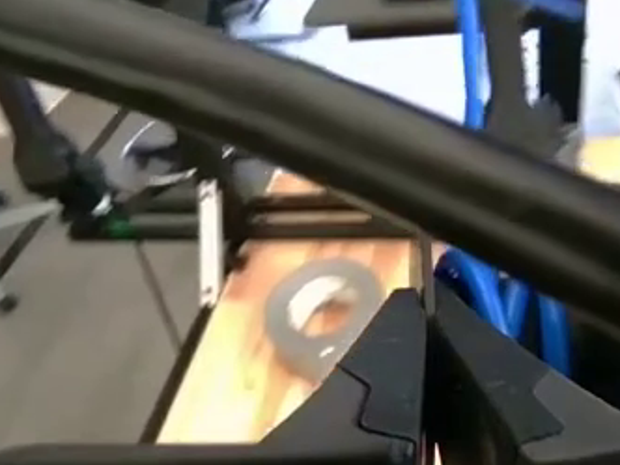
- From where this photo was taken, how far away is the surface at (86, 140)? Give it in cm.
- Approx. 289.7 centimeters.
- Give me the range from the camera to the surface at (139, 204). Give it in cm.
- Approx. 94.5 centimeters.
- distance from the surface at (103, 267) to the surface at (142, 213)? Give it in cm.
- Approx. 126.5 centimeters.
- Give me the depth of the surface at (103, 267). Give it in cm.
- Approx. 210.4 centimeters.
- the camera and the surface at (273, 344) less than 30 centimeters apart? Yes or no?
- No.
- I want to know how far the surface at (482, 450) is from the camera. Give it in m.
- Approx. 0.067 meters.
